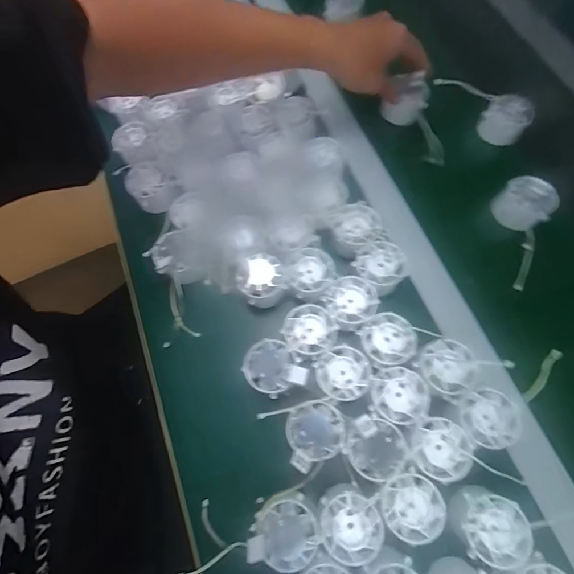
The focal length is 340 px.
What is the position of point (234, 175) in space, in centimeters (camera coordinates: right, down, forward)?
(-6.2, -13.0, 39.9)

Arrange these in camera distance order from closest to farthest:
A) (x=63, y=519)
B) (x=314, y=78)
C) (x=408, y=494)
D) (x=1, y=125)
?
(x=1, y=125)
(x=408, y=494)
(x=63, y=519)
(x=314, y=78)

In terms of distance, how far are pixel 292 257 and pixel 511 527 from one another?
290 mm

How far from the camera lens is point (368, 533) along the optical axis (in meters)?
0.275

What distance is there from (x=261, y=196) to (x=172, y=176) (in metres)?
0.112

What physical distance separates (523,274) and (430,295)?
0.175 metres

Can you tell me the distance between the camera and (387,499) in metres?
0.284

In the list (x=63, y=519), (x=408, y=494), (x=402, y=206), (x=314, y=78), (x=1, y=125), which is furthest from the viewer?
(x=402, y=206)

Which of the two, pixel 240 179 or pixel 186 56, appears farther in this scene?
pixel 240 179

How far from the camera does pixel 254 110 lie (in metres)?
0.418

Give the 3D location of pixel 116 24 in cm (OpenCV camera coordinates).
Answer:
(-13.2, -20.3, 26.4)

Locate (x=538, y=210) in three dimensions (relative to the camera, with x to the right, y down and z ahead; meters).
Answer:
(0.275, -0.083, 0.373)

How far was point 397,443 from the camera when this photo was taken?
0.292 metres

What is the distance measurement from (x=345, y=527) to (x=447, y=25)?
3.555ft

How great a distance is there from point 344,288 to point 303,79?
31.4 centimetres

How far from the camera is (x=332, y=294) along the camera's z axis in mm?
344

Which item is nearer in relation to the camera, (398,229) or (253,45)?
(253,45)

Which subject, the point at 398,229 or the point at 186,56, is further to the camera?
the point at 398,229

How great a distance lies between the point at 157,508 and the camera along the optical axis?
0.416 meters

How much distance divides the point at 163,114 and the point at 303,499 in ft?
1.482

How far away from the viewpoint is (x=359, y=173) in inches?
20.25

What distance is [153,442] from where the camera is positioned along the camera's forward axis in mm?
448

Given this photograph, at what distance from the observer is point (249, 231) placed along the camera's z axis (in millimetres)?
370
